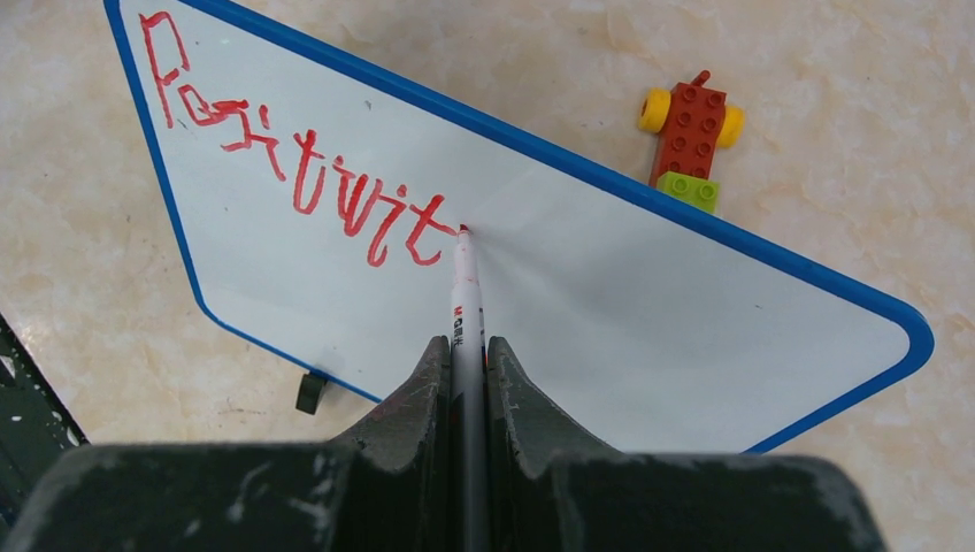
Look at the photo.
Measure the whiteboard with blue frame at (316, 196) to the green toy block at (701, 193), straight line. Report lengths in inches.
8.4 in
